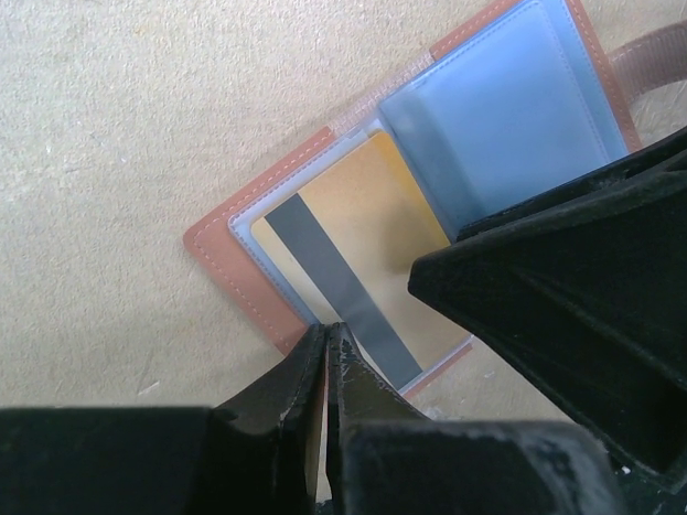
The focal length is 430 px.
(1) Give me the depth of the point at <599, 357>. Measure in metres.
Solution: 0.099 m or so.
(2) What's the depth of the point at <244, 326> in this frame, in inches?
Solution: Estimated at 5.9 in.
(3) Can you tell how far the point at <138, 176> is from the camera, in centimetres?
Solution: Approximately 13.2 cm.
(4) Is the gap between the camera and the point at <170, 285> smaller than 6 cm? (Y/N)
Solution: N.
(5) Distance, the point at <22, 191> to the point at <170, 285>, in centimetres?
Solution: Estimated: 4.9 cm.
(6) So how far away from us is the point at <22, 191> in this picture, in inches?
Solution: It's about 4.9 in away.
